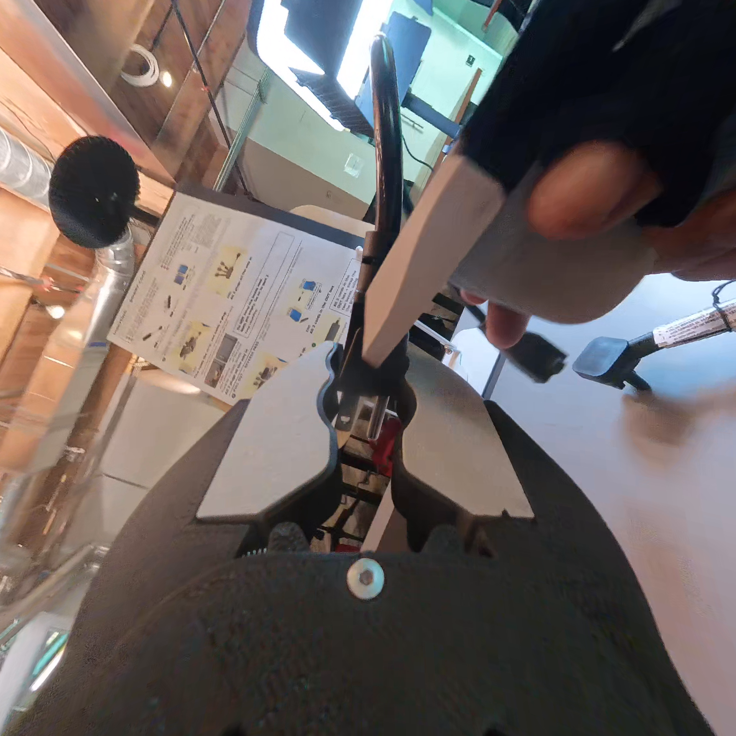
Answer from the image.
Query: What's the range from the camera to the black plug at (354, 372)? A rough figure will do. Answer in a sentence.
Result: The estimated depth of the black plug at (354, 372) from the camera is 0.1 metres.
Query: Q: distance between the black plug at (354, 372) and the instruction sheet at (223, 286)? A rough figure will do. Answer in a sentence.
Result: Taking depth into account, the black plug at (354, 372) and the instruction sheet at (223, 286) are 0.5 metres apart.
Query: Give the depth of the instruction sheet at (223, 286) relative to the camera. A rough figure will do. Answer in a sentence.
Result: The instruction sheet at (223, 286) has a depth from the camera of 0.5 metres.
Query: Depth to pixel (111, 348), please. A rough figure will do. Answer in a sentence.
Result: Seen from the camera, pixel (111, 348) lies at a depth of 4.0 metres.
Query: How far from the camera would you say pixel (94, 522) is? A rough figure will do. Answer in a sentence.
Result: Seen from the camera, pixel (94, 522) lies at a depth of 4.1 metres.
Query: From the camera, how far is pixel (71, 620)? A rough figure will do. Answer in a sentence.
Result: In camera coordinates, pixel (71, 620) has a depth of 3.6 metres.
